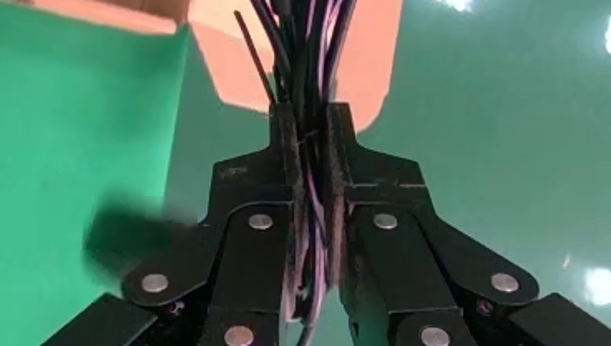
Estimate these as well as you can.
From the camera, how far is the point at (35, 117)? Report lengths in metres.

Approximately 0.424 metres

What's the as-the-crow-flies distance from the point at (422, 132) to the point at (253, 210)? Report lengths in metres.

Approximately 0.508 metres

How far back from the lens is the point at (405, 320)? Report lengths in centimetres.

Approximately 9.6 centimetres

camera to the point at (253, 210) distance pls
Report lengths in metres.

Approximately 0.121 metres

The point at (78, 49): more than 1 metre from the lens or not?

No

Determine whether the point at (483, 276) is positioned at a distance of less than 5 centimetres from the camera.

No

